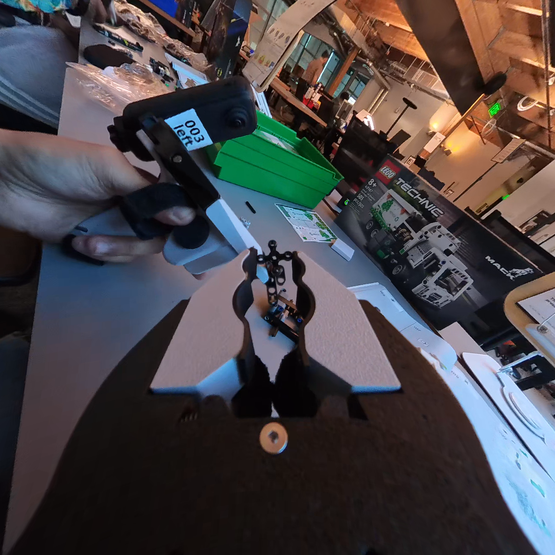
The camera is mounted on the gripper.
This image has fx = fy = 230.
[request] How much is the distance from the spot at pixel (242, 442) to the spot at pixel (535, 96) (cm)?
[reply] approximately 755.5 cm
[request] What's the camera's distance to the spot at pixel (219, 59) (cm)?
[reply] approximately 107.0 cm
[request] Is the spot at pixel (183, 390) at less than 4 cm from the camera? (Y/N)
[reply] N
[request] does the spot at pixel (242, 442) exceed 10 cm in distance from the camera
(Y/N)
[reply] N
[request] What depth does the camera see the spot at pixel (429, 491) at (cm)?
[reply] approximately 4.2 cm
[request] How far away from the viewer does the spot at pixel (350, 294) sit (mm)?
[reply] approximately 97 mm
